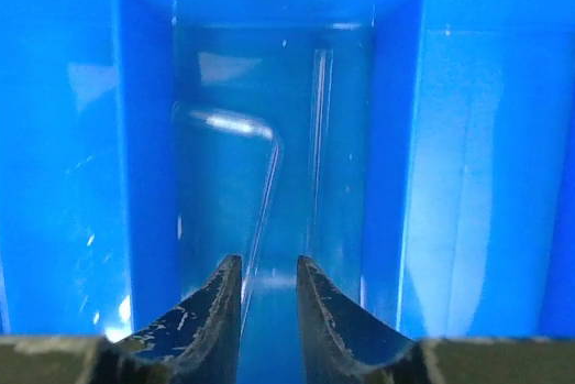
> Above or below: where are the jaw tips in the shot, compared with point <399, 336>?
above
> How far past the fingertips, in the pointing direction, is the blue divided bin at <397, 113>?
3 centimetres
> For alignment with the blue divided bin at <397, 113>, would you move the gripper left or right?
right
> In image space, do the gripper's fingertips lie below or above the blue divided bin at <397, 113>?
below
